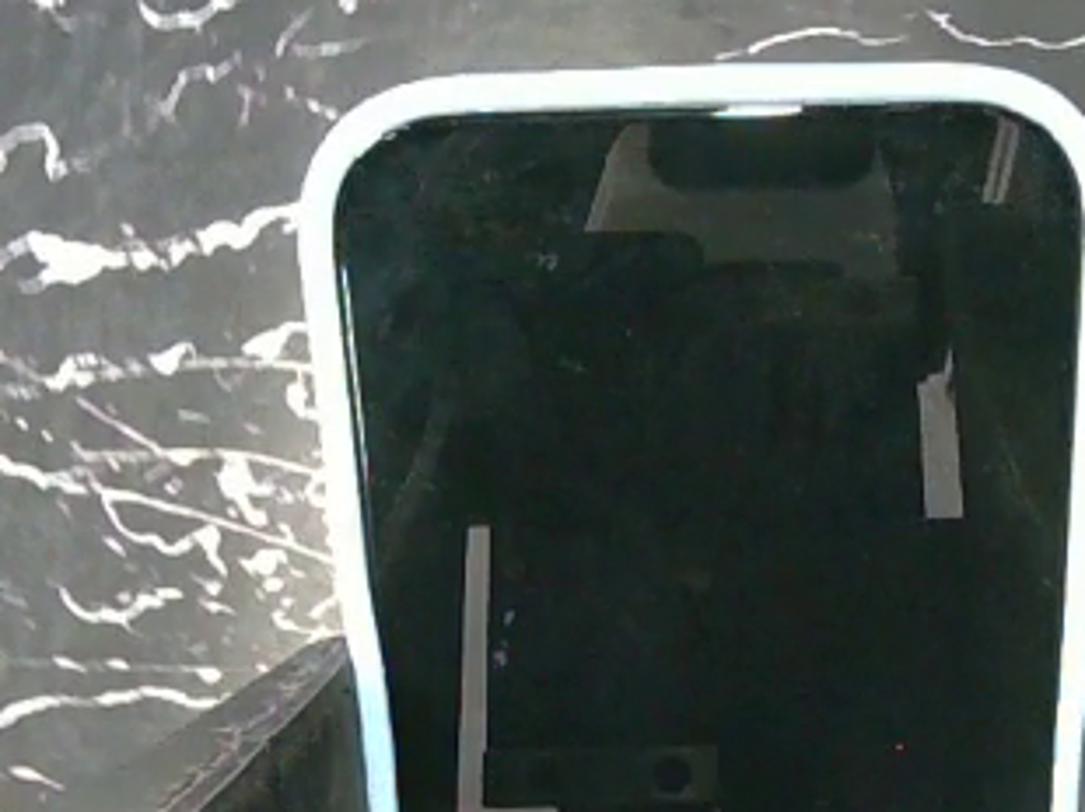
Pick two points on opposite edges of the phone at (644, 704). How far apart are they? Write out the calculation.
Actual size ≈ 7.1 cm
Opposite edges: (362, 707), (1083, 701)
Apparent size = √((1083 - 362)² + (707 - 701)²) = 721 px
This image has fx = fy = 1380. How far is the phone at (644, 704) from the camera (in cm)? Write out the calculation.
Depth = focal length · actual size / apparent size = 1380 · 7.1 / 721 = 13.6 cm
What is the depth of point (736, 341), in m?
0.127
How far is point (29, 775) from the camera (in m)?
0.397
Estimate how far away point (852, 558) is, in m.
0.132
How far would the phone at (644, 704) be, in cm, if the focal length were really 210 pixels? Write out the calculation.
Depth = focal length · actual size / apparent size = 210 · 7.1 / 721 = 2.1 cm
